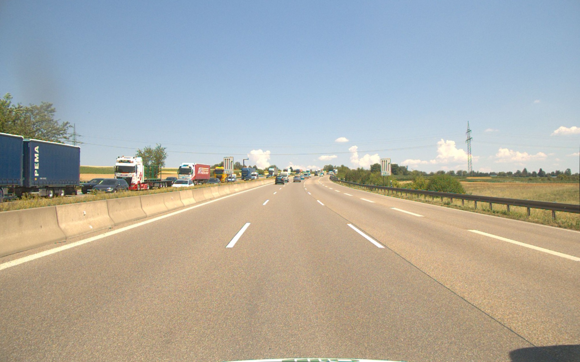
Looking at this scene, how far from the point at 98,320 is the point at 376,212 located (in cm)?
1911

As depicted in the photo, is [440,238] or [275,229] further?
[275,229]

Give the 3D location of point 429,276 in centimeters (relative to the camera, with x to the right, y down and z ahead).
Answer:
(219, 153, 795)

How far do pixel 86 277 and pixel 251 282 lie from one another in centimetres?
260

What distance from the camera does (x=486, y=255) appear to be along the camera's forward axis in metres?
10.3

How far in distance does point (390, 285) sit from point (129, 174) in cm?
5249

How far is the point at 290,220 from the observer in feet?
60.1

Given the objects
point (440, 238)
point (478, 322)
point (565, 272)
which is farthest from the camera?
point (440, 238)

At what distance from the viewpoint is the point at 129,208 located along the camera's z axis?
57.4 feet

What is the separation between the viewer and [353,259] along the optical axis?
9.55m

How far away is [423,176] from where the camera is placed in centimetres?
5235

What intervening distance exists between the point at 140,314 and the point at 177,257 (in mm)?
3936

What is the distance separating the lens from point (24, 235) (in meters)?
10.4

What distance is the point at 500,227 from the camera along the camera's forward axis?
16.3 metres

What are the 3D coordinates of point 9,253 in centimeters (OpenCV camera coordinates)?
(-554, 140, 946)

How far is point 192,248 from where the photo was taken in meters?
10.8

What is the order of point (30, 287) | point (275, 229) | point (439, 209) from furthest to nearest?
point (439, 209) > point (275, 229) > point (30, 287)

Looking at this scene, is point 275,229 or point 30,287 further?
point 275,229

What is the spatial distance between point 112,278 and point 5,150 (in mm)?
27345

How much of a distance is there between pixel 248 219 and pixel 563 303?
13549 mm

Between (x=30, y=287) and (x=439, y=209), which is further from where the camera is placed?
(x=439, y=209)

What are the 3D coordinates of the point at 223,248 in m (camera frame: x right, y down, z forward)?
(-1.60, 1.50, 10.95)

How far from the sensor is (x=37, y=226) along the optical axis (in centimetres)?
1106
